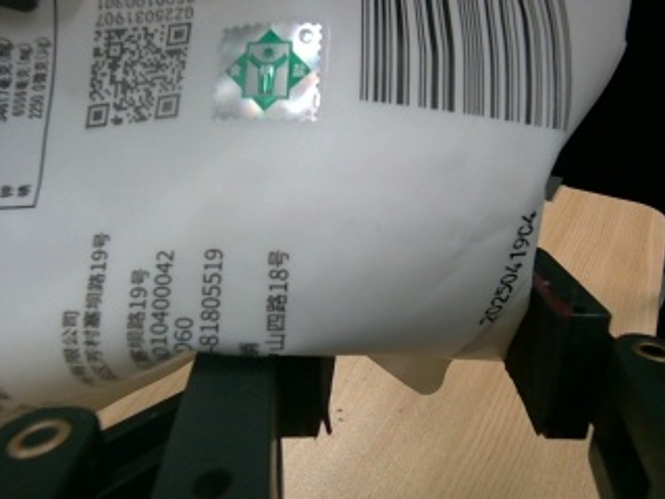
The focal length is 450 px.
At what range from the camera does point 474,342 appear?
0.07m

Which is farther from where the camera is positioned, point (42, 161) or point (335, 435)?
point (335, 435)

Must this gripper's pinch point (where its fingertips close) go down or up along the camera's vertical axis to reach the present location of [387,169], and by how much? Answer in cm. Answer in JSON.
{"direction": "up", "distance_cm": 1.8}

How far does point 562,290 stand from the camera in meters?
0.07

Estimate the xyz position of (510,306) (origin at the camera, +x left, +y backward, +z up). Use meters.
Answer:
(-0.028, -0.069, -0.009)

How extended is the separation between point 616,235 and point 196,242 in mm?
321

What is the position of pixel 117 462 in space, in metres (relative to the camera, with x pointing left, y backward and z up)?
(0.029, -0.064, -0.029)

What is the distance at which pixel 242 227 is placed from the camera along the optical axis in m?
0.06

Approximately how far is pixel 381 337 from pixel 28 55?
6.5 centimetres

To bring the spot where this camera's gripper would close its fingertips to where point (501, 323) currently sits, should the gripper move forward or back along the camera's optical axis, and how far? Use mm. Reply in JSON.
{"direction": "back", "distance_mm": 41}

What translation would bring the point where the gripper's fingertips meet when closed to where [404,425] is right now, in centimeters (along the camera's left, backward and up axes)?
(-1.2, -8.5, -7.0)

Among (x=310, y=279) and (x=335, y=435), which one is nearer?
(x=310, y=279)

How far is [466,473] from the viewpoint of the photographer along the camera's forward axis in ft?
0.58

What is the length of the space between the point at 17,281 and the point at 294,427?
4.6 cm

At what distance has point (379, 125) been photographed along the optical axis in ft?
0.20

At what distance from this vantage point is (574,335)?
6.6 centimetres

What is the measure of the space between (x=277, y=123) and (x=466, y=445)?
17.2 centimetres

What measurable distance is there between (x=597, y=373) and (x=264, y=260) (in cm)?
5.5

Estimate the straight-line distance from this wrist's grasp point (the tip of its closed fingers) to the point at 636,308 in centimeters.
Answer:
20.2

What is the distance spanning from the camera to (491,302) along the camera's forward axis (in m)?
0.07

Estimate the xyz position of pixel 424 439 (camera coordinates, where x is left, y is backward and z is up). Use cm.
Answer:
(-4.0, -19.0, -8.2)

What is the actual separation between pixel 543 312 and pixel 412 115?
3.8 cm

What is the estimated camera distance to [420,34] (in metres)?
0.06

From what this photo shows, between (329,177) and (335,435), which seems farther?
(335,435)

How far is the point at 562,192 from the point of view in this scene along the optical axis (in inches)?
14.07
